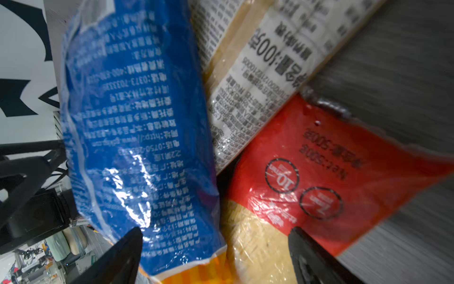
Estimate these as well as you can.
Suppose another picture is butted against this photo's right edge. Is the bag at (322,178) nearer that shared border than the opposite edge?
Yes.

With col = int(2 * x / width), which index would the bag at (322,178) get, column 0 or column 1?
Column 1.

